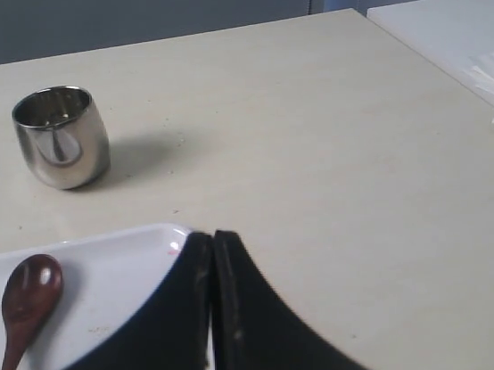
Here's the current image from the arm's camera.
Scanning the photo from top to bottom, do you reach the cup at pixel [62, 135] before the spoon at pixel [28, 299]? yes
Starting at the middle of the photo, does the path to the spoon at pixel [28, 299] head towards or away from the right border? away from
